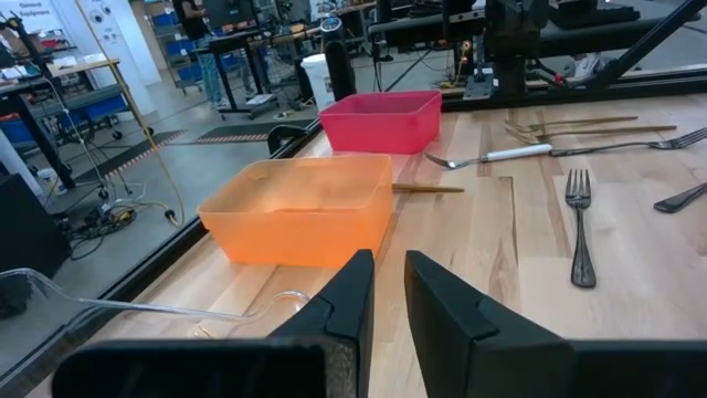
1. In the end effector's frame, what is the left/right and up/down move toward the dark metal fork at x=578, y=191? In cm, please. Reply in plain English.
Go 22.8 cm to the right and 6.5 cm down.
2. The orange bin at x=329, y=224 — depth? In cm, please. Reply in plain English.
The orange bin at x=329, y=224 sits about 32.1 cm away.
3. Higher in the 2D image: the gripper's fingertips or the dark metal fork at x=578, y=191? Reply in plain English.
In the 2D image, the dark metal fork at x=578, y=191 appears higher than the gripper's fingertips.
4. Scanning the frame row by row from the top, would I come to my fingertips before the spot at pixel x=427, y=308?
Yes.
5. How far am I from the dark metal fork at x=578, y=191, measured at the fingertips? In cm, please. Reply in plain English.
The dark metal fork at x=578, y=191 is 35.9 cm away.
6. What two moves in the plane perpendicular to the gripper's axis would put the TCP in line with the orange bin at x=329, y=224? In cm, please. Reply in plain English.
In the gripper frame, pointing the fingers straight at the orange bin at x=329, y=224 calls for a shift of 3.5 cm to the left and 7.3 cm down.
